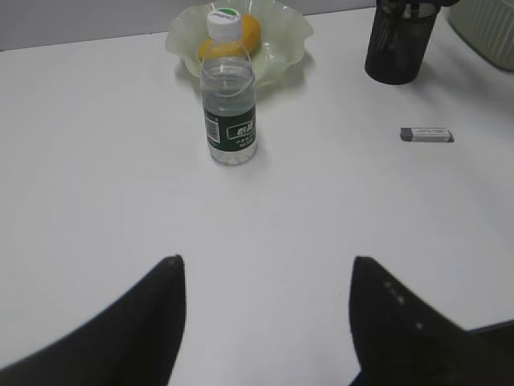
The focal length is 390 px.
**Teleop check: in the wrist view, should I jog up or down to line up with the bottle at (229, 96), and how far?**
up by 0.9cm

**Would a 17cm advance of the TCP along its approach vector fall short of the loose eraser at (426, 134)?
1: Yes
2: No**
1: Yes

**Must the end effector translate rightward to align with the bottle at (229, 96)?
1: Yes
2: No**
2: No

